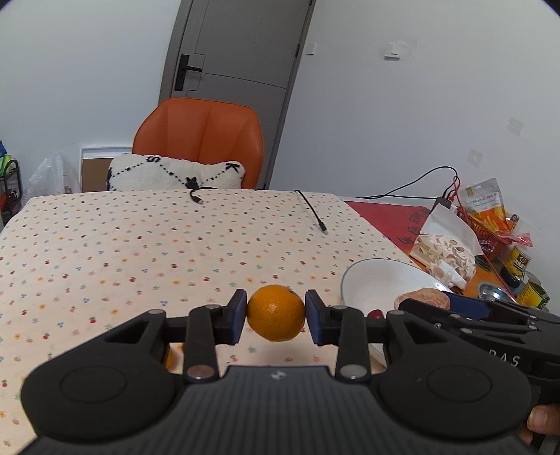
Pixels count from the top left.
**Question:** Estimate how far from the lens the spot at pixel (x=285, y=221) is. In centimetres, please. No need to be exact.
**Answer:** 47 cm.

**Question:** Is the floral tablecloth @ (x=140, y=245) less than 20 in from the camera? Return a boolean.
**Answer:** True

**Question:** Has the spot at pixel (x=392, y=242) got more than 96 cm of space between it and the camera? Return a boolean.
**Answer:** False

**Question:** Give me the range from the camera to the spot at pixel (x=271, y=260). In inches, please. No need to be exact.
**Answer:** 14 in.

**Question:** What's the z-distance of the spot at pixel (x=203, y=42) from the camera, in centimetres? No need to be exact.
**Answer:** 121 cm.

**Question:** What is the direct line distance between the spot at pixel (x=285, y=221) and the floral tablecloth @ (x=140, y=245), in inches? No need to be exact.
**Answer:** 10 in.

